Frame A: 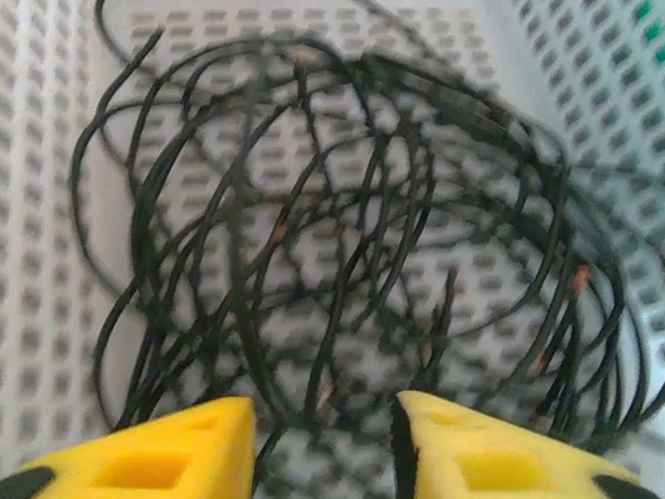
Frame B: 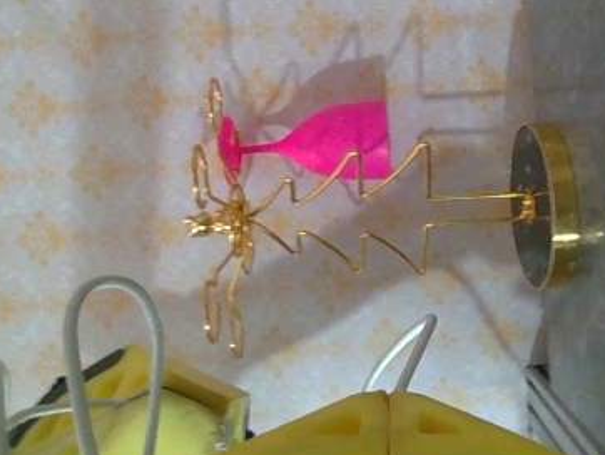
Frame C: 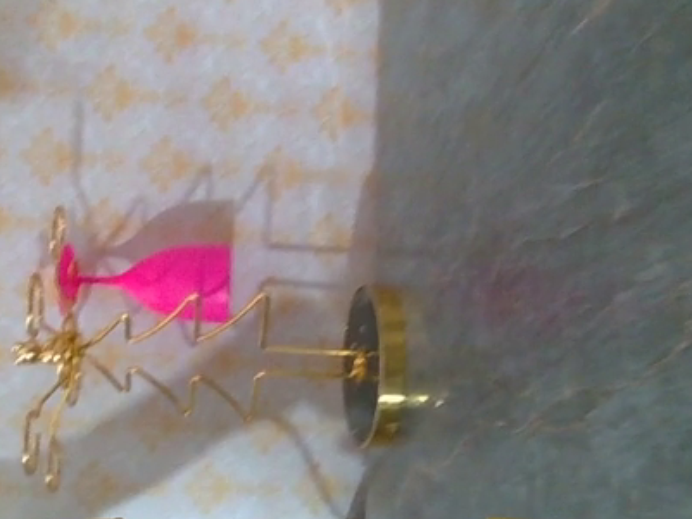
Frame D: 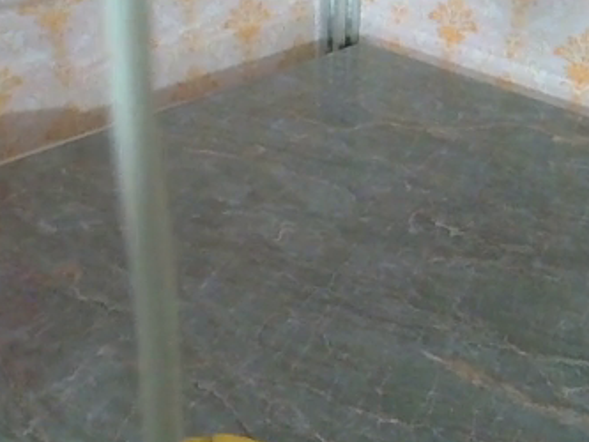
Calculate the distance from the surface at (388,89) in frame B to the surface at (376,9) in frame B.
0.089 m
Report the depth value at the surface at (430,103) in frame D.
0.625 m
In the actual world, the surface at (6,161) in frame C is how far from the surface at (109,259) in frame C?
0.148 m
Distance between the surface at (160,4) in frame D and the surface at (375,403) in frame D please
0.479 m
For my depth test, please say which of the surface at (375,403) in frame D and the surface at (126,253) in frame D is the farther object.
The surface at (126,253) in frame D
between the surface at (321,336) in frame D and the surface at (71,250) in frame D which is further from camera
The surface at (71,250) in frame D
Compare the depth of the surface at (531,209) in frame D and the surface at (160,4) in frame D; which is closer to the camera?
The surface at (531,209) in frame D
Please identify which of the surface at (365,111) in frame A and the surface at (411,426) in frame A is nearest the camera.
The surface at (411,426) in frame A
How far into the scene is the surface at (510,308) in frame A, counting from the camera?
0.186 m
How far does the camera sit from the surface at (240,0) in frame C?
0.754 m
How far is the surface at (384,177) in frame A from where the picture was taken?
0.203 m
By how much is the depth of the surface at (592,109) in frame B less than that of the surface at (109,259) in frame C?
0.253 m
